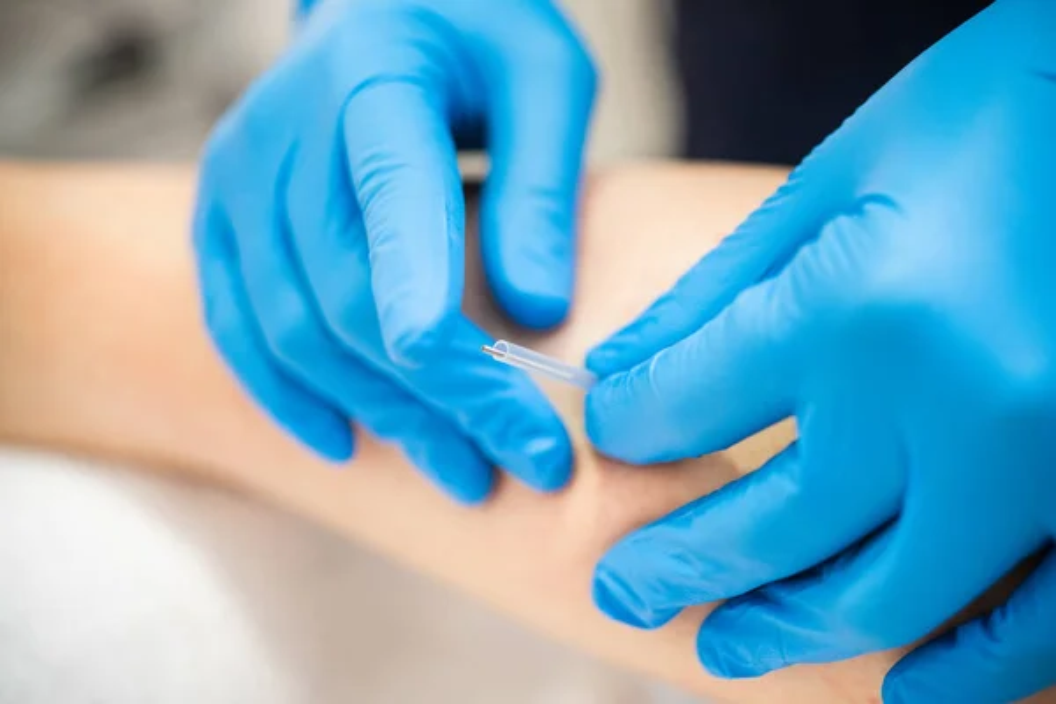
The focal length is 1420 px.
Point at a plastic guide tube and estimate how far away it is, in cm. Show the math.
Pixel: (539, 363)
Edge pixels: (484, 345), (594, 382)
Apparent size = sqrt((594 - 484)^2 + (382 - 345)^2) = 116 px
Actual size: about 2.0 cm
Depth = focal length * actual size / apparent size = 1420 * 2.0 / 116 = 24.5 cm
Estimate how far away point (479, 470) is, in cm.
27.7
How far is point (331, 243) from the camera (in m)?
0.28
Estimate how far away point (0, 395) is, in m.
0.35
